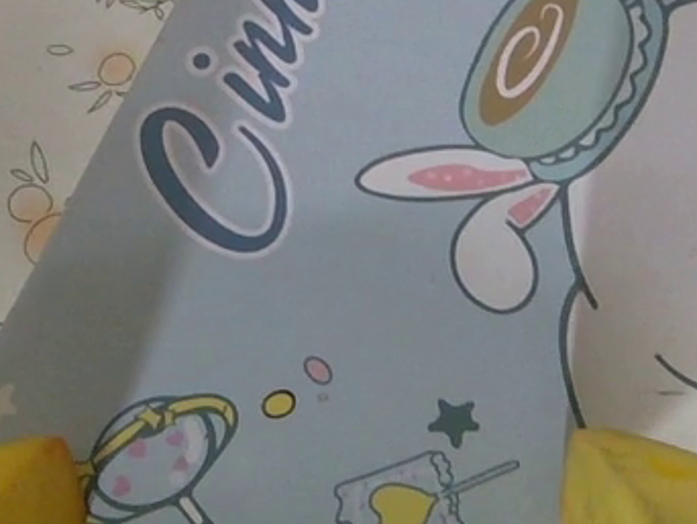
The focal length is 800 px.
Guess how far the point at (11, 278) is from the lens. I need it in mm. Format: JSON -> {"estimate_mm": 173}
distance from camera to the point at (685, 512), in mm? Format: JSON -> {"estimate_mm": 77}
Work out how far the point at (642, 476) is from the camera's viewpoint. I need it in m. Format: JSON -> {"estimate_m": 0.085}
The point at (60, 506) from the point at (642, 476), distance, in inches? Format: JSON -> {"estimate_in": 2.5}
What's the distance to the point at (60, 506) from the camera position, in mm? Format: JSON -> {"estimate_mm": 93}
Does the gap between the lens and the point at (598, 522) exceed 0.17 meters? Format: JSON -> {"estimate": false}
